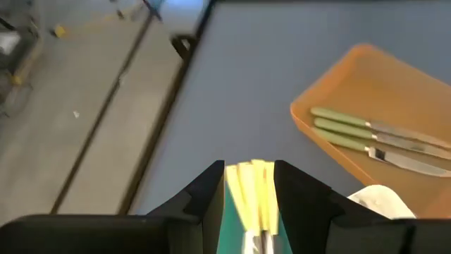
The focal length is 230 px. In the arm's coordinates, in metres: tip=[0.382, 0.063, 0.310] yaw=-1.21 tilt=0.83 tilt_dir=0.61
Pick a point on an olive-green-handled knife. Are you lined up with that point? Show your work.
Olive-green-handled knife: pixel (321, 112)
Going straight down, the gripper lands at: (284, 218)
Offset right in the picture ≈ 0.089 m
Offset up in the picture ≈ 0.185 m
Picture right, in the arm's axes = (cos(yaw), sin(yaw)) = (cos(-1.21), sin(-1.21)) = (0.353, -0.936)
Picture up, in the arm's axes = (-sin(yaw), cos(yaw)) = (0.936, 0.353)
Move = offset right * picture right + offset up * picture up = 0.089 * (0.353, -0.936) + 0.185 * (0.936, 0.353) = (0.205, -0.018) m
New position = tip + move = (0.382, 0.063) + (0.205, -0.018) = (0.587, 0.045) m
Distance to move = sqrt(0.205^2 + (-0.018)^2) = 0.206 m
Lined up (within 0.02 m)? 0.206 >= 0.02, so no
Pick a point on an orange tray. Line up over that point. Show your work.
Orange tray: pixel (371, 87)
Going straight down, the gripper lands at: (284, 218)
Offset right in the picture ≈ 0.190 m
Offset up in the picture ≈ 0.231 m
Picture right, in the arm's axes = (cos(yaw), sin(yaw)) = (cos(-1.21), sin(-1.21)) = (0.353, -0.936)
Picture up, in the arm's axes = (-sin(yaw), cos(yaw)) = (0.936, 0.353)
Move = offset right * picture right + offset up * picture up = 0.190 * (0.353, -0.936) + 0.231 * (0.936, 0.353) = (0.283, -0.096) m
New position = tip + move = (0.382, 0.063) + (0.283, -0.096) = (0.665, -0.033) m
Distance to move = sqrt(0.283^2 + (-0.096)^2) = 0.299 m
Lined up already (within 0.02 m)? 0.299 >= 0.02, so no
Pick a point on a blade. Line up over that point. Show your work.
Blade: pixel (417, 147)
Going straight down, the gripper lands at: (284, 218)
Offset right in the picture ≈ 0.228 m
Offset up in the picture ≈ 0.105 m
Picture right, in the arm's axes = (cos(yaw), sin(yaw)) = (cos(-1.21), sin(-1.21)) = (0.353, -0.936)
Picture up, in the arm's axes = (-sin(yaw), cos(yaw)) = (0.936, 0.353)
Move = offset right * picture right + offset up * picture up = 0.228 * (0.353, -0.936) + 0.105 * (0.936, 0.353) = (0.179, -0.176) m
New position = tip + move = (0.382, 0.063) + (0.179, -0.176) = (0.561, -0.113) m
Distance to move = sqrt(0.179^2 + (-0.176)^2) = 0.251 m
Lined up already (within 0.02 m)? 0.251 >= 0.02, so no
